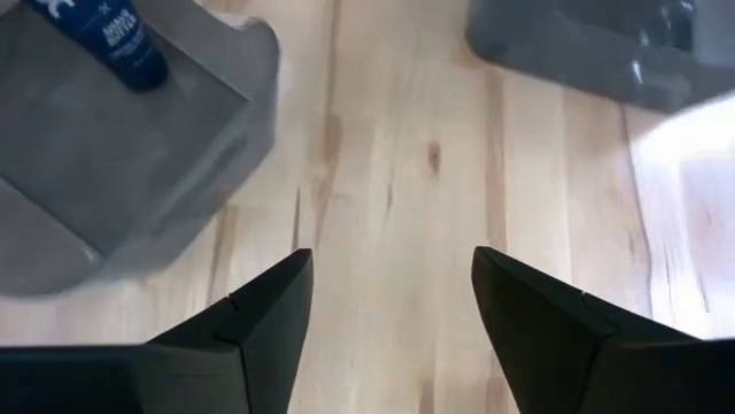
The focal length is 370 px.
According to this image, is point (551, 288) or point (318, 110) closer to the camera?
point (551, 288)

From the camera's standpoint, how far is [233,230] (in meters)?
0.215

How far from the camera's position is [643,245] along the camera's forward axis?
0.246 metres

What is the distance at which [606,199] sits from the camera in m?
0.250

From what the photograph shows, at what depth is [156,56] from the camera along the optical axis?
0.686ft

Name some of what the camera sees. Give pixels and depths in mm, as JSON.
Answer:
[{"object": "dark blue stick", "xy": [121, 40], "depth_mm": 183}]

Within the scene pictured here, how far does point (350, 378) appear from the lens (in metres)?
0.205

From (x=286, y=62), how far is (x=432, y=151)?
111mm

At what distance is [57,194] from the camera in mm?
205

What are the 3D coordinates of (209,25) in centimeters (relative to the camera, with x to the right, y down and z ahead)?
(-8.0, -9.1, 19.0)

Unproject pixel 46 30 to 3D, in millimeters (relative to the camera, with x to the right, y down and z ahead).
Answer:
(-193, -105, 224)

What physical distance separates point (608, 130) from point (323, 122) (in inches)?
7.89

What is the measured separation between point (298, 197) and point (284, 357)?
0.152m

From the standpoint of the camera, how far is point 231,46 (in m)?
0.190

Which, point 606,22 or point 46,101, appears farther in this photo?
point 606,22

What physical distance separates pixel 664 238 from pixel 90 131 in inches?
14.53

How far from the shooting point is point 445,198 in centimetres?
23.6

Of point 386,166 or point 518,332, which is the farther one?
point 386,166
